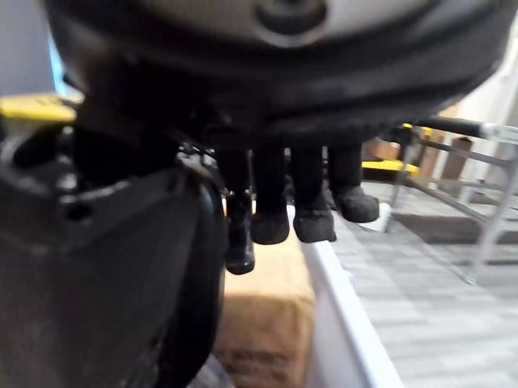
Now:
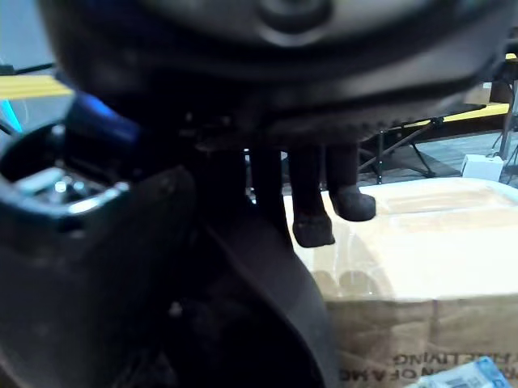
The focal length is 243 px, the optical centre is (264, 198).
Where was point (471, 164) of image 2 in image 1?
hidden
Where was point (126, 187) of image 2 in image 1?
moved
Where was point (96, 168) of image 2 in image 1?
moved
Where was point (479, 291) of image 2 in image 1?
hidden
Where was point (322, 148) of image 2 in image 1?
on the gripper
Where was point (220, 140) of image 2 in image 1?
on the gripper
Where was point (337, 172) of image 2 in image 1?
on the gripper
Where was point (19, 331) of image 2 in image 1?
on the gripper
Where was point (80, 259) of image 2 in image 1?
on the gripper
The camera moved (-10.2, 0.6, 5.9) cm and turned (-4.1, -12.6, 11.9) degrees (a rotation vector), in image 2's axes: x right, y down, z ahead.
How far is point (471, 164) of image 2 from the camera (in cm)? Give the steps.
Same point in image 1: hidden, so can't triangulate
Depth ≈ 123.3 cm
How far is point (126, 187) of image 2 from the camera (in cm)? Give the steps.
Same point in image 1: it moved, so can't triangulate
Depth ≈ 5.5 cm
